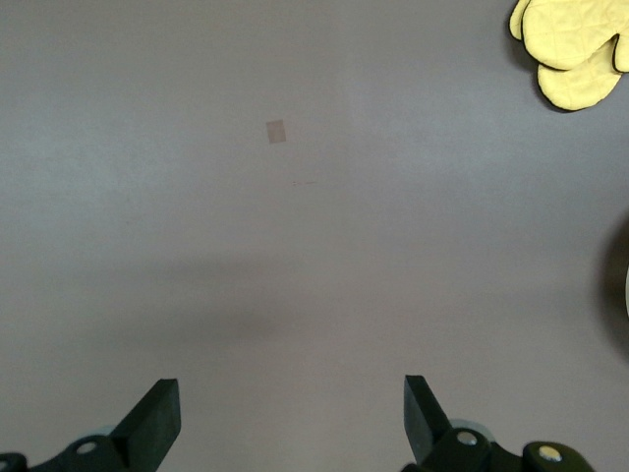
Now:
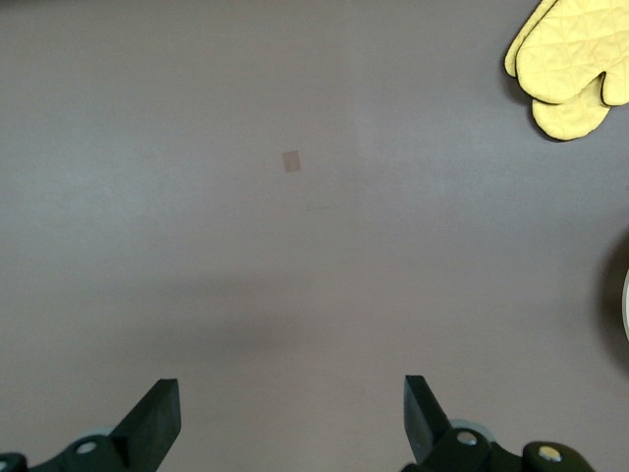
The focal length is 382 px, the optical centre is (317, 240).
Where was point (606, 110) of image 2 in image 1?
[618, 77]
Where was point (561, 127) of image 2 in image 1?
[568, 96]
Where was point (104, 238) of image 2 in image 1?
[71, 215]
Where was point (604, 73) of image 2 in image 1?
[618, 35]
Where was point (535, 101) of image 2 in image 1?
[541, 67]
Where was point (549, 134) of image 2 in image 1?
[555, 103]
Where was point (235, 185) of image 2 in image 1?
[214, 157]
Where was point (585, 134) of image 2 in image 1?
[593, 103]
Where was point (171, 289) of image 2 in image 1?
[146, 271]
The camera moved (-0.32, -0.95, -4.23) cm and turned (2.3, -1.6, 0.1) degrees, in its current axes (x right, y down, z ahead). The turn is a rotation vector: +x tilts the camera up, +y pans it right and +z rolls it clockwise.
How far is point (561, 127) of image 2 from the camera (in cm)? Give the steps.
In image 1: (568, 96)
Lens distortion: small
Corrected for the turn = (568, 96) rotated by (-2.3, 1.6, -0.1) degrees = (580, 110)
Parallax in x = 580 − 561 = 19 px
Pixels from centre = 580 − 317 = 263 px
Depth = (focal length × move right − pixels from centre × move ahead) ÷ parallax = (382 × (-0.32) − 263 × (-4.23)) ÷ 19 = (-122.24 − (-1112.49)) ÷ 19 = 990.25 ÷ 19 = 52.1 cm
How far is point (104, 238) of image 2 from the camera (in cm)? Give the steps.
In image 1: (71, 215)
Lens distortion: small
Corrected for the turn = (71, 215) rotated by (-2.3, 1.6, -0.1) degrees = (86, 231)
Parallax in x = 86 − 104 = -18 px
Pixels from centre = 86 − 317 = -231 px
Depth = (focal length × move right − pixels from centre × move ahead) ÷ parallax = (382 × (-0.32) − (-231) × (-4.23)) ÷ (-18) = (-122.24 − 977.13) ÷ (-18) = -1099.37 ÷ (-18) = 61.1 cm
